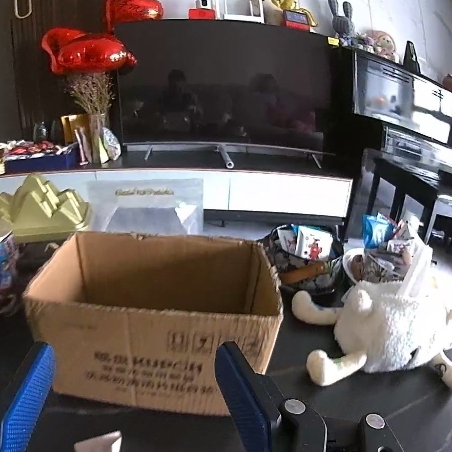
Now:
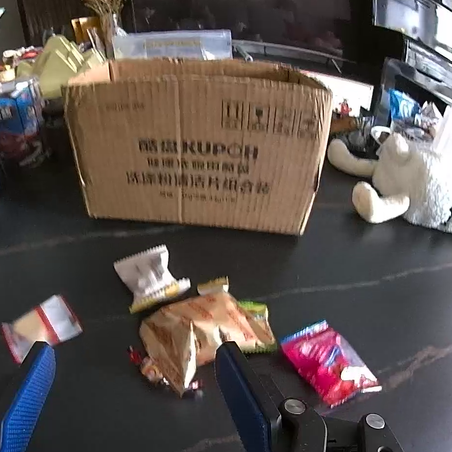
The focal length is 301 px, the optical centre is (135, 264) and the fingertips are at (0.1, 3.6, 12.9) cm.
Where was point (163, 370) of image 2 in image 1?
out of view
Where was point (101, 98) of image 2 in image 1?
[58, 316]
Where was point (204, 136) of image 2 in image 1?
[152, 355]
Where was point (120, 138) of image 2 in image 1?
[77, 347]
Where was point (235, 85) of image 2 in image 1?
[180, 319]
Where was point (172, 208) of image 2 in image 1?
[126, 397]
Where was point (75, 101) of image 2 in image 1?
[35, 312]
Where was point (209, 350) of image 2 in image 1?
out of view
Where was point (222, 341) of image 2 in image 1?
out of view
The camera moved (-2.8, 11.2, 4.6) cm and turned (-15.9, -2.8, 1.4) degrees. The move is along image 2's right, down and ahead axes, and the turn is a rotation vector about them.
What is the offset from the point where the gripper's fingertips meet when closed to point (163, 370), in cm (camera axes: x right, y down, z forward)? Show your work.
Same point in image 1: out of view, so can't triangulate
Estimated depth: about 18.9 cm
Right of the camera: about 1.9 cm
Down from the camera: about 7.0 cm
From the fingertips = (right, down, depth) - fingertips = (1.9, 7.0, 18.9) - (0.1, 3.6, 12.9) = (1.8, 3.4, 6.0) cm
Is that point where the fingertips would close? no
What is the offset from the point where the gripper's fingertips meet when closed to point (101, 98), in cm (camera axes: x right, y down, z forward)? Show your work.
Same point in image 1: (58, 316)
Lens distortion: too large to triangulate
Estimated depth: about 22.2 cm
Right of the camera: about -2.8 cm
Down from the camera: about -13.7 cm
From the fingertips = (right, down, depth) - fingertips = (-2.8, -13.7, 22.2) - (0.1, 3.6, 12.9) = (-2.9, -17.3, 9.3) cm
Is that point where the fingertips would close? no
